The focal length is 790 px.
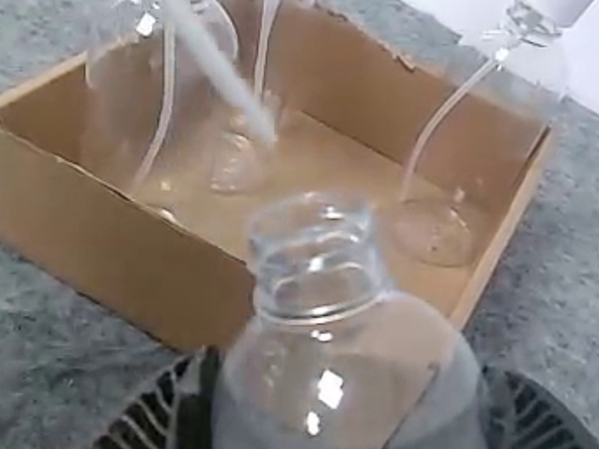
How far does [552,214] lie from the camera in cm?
36.0

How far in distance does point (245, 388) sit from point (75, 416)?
120 millimetres

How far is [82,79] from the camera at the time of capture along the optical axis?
27.0 centimetres

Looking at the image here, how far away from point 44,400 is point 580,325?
0.201m

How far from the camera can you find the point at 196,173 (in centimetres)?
31.6

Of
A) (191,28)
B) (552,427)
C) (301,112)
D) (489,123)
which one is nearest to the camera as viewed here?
(552,427)

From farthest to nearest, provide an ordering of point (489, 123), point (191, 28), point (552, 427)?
point (489, 123) → point (191, 28) → point (552, 427)

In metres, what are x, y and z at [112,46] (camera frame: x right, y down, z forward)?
(-0.051, -0.049, 0.219)

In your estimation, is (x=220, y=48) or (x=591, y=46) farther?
(x=591, y=46)

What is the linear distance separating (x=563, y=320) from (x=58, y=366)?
190 mm

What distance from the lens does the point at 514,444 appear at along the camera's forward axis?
0.107 m

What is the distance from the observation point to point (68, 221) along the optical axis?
0.795 ft

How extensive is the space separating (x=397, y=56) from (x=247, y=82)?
6.7 cm

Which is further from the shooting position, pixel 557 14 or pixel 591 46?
pixel 591 46

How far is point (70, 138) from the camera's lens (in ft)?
0.898

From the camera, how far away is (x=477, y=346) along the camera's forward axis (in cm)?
28.7

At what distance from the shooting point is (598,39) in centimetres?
42.8

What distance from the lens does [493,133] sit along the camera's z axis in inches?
11.64

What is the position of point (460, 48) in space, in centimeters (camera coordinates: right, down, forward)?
(5.9, -6.5, 28.6)

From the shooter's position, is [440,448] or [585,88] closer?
[440,448]

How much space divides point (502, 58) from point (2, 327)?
0.183 meters

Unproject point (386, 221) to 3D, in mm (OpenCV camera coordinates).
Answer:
(36, -1, 325)

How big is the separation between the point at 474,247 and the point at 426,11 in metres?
0.214
